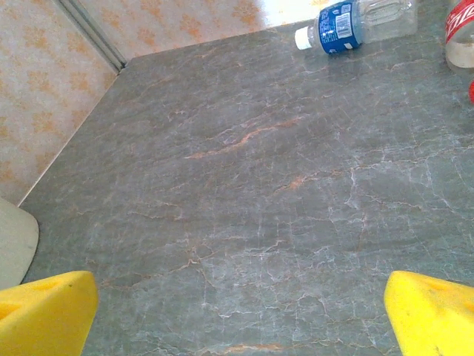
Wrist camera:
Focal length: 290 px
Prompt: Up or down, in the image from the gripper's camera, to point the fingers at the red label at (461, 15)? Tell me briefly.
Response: Up, as the camera sees it.

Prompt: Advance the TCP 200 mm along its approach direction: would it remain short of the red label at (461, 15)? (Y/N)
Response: Y.

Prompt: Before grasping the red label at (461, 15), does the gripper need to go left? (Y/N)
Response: N.

